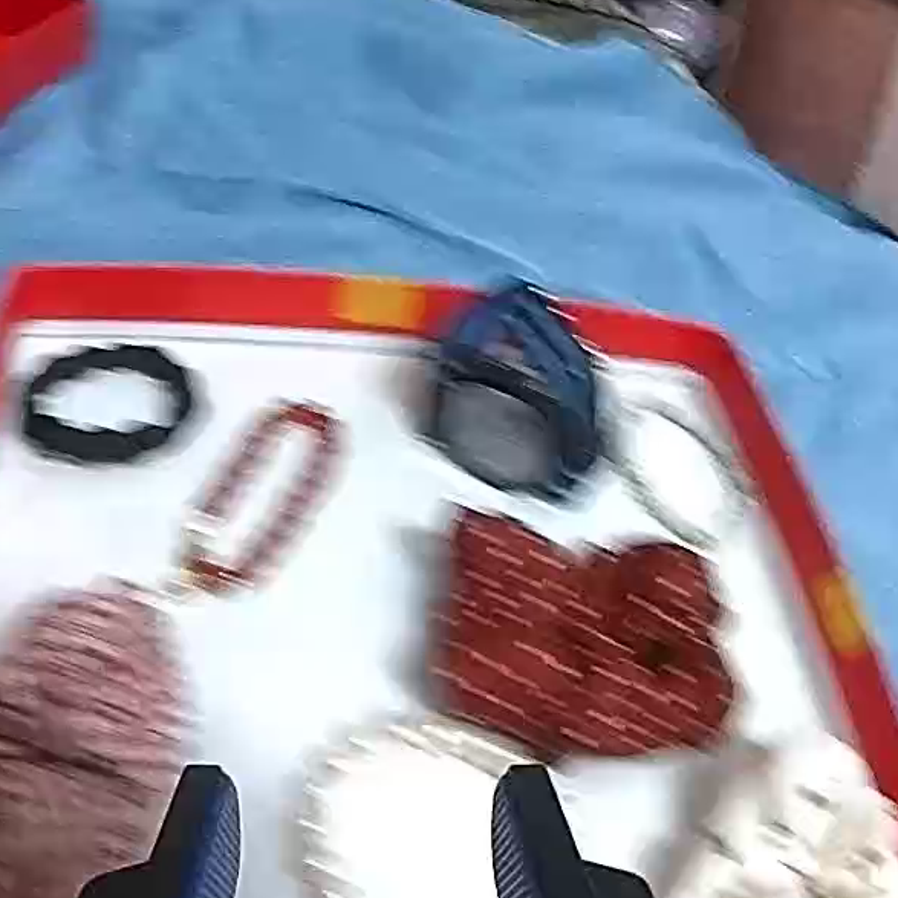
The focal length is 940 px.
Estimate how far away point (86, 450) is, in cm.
26.8
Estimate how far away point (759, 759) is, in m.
0.224
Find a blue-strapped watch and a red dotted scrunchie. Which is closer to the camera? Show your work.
Blue-strapped watch: pixel (513, 415), depth ~ 27.6 cm
Red dotted scrunchie: pixel (582, 652), depth ~ 22.9 cm
Compare the depths: 22.9 < 27.6
Closer to the camera: red dotted scrunchie
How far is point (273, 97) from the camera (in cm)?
43.4
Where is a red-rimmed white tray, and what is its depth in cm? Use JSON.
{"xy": [819, 583], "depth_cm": 28.3}
